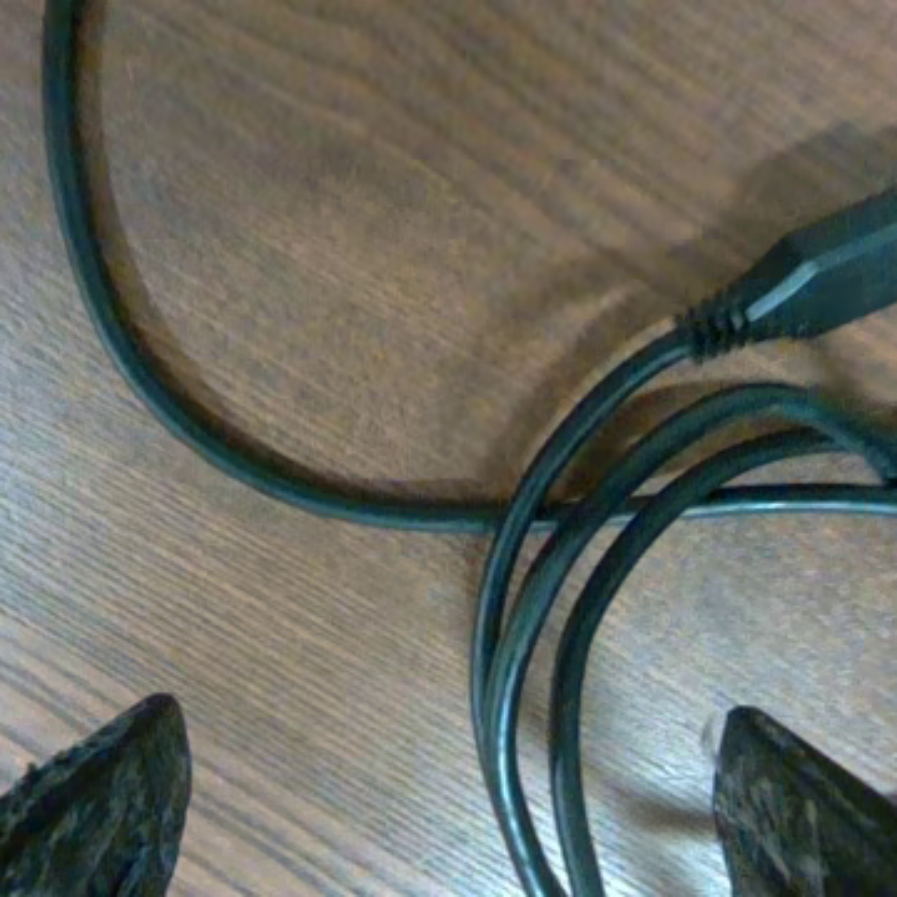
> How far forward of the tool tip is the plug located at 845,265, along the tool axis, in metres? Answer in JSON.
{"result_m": 0.068}
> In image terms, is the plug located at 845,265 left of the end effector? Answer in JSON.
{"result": false}
